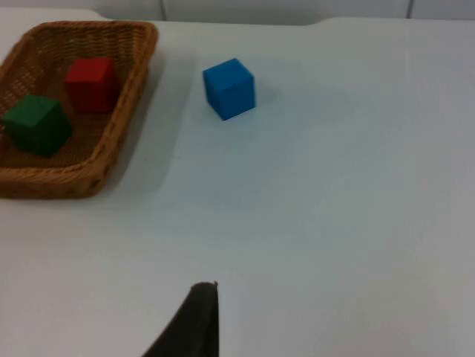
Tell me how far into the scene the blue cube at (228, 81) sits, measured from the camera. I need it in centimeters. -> 55.4 cm.
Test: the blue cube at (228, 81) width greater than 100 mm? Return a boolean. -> False
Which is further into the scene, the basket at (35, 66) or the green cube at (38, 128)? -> The basket.
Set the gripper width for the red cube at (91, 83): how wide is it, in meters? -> 0.069 m.
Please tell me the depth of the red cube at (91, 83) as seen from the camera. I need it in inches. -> 22.0 in.
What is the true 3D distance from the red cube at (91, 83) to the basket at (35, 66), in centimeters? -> 13.3 cm.
